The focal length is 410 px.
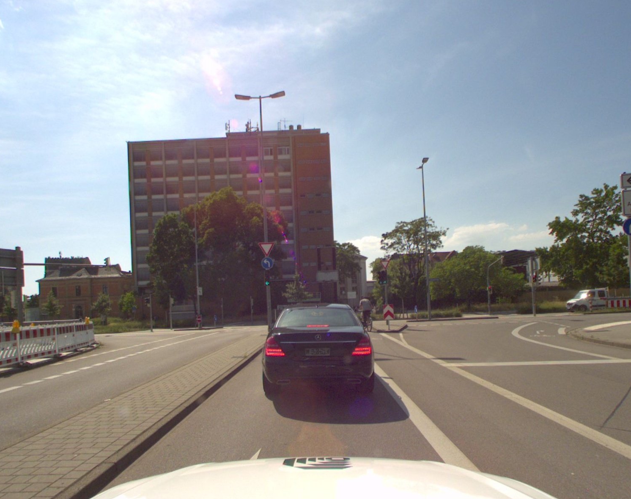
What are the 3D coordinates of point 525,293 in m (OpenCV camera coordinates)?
(31.84, 6.75, 62.31)

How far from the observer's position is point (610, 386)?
6.76 m

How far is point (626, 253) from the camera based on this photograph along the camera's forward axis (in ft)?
163

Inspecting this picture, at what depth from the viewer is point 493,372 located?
8428mm

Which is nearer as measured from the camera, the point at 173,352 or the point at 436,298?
the point at 173,352

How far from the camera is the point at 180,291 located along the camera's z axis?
58.9 m

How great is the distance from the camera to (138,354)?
13.8 metres

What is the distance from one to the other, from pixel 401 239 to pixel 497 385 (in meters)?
72.4

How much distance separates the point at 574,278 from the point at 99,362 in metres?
54.4

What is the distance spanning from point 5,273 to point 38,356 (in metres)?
17.3

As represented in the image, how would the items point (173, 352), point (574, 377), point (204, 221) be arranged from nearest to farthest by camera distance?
point (574, 377) < point (173, 352) < point (204, 221)

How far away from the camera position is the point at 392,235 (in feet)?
243

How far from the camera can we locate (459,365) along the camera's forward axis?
934 cm

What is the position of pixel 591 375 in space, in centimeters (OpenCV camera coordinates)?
(540, 243, 784)

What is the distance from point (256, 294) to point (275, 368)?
5454 cm

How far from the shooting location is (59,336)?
14.1 meters

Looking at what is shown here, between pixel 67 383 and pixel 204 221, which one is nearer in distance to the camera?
pixel 67 383

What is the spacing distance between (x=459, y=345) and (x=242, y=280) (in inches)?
1918

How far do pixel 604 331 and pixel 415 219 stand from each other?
59952 millimetres

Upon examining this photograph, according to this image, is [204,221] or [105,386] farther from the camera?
[204,221]

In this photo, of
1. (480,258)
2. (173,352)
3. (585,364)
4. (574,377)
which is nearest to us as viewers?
(574,377)

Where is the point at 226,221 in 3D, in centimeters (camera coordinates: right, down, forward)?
(-1295, -379, 5985)

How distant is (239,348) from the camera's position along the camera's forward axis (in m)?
12.7
